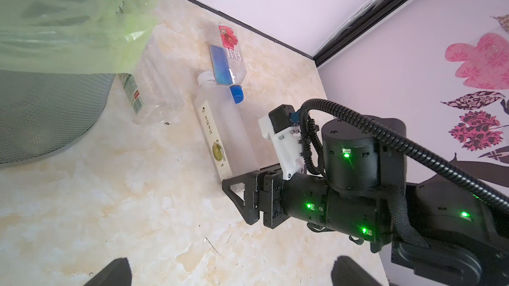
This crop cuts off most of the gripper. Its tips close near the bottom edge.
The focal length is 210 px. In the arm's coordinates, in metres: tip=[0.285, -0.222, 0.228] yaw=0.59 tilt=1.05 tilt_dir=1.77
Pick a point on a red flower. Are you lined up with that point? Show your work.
Red flower: at (227, 35)
Where the gripper would land if it went straight down: (125, 268)
Gap right in the image ~ 0.100 m
Gap up in the image ~ 0.387 m
Image right, in the arm's axes = (cos(yaw), sin(yaw)) = (cos(0.59), sin(0.59)) = (0.831, 0.556)
Image up, in the arm's axes = (-sin(yaw), cos(yaw)) = (-0.556, 0.831)
Move = gap right * image right + gap up * image up = 0.100 * (0.831, 0.556) + 0.387 * (-0.556, 0.831) = (-0.132, 0.377) m
Goal = tip + move = (0.285, -0.222) + (-0.132, 0.377) = (0.153, 0.155) m
Length of the move = sqrt((-0.132)**2 + 0.377**2) = 0.399 m
Lined up (within 0.02 m)? 0.399 >= 0.02, so no
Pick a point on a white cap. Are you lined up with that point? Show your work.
White cap: at (206, 78)
Where the gripper would land if it went straight down: (125, 268)
Gap right in the image ~ 0.085 m
Gap up in the image ~ 0.315 m
Image right, in the arm's axes = (cos(yaw), sin(yaw)) = (cos(0.59), sin(0.59)) = (0.831, 0.556)
Image up, in the arm's axes = (-sin(yaw), cos(yaw)) = (-0.556, 0.831)
Move = gap right * image right + gap up * image up = 0.085 * (0.831, 0.556) + 0.315 * (-0.556, 0.831) = (-0.105, 0.309) m
Goal = tip + move = (0.285, -0.222) + (-0.105, 0.309) = (0.180, 0.087) m
Length of the move = sqrt((-0.105)**2 + 0.309**2) = 0.326 m
Lined up (within 0.02 m)? 0.326 >= 0.02, so no
